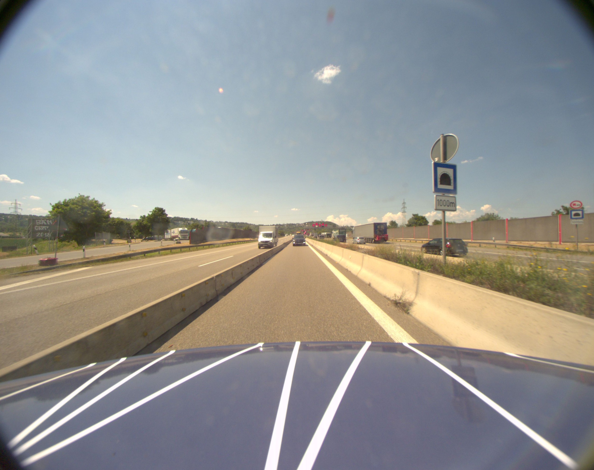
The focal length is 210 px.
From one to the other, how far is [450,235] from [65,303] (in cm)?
5088

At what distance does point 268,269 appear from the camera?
35.0 feet

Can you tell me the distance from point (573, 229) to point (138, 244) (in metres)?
59.1

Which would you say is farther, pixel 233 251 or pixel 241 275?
pixel 233 251

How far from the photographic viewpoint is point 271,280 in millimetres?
8056

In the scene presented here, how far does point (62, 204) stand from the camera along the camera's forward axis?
1419 inches

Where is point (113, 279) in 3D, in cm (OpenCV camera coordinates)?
(-824, 188, 929)

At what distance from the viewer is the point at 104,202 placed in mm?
38531

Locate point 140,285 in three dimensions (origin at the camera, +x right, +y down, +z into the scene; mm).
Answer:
(-5957, 1803, 7875)

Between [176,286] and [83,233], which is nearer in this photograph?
[176,286]

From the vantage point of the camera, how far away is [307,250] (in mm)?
22408

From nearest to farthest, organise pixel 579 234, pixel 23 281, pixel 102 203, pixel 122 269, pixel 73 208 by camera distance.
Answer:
pixel 23 281 → pixel 122 269 → pixel 579 234 → pixel 73 208 → pixel 102 203

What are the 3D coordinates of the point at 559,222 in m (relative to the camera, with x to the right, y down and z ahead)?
(29.87, -1.70, 23.84)

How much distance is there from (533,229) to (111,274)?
140 feet

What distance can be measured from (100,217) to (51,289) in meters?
39.5

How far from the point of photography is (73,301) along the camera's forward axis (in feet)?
19.7

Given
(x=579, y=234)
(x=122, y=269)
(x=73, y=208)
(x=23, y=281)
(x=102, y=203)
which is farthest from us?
(x=102, y=203)

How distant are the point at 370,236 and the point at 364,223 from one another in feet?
14.5

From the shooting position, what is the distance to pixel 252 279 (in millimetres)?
8216

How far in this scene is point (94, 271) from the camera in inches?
465

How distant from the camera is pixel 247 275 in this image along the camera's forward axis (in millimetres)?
8712

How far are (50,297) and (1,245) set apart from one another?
3571 inches

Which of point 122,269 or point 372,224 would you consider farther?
point 372,224
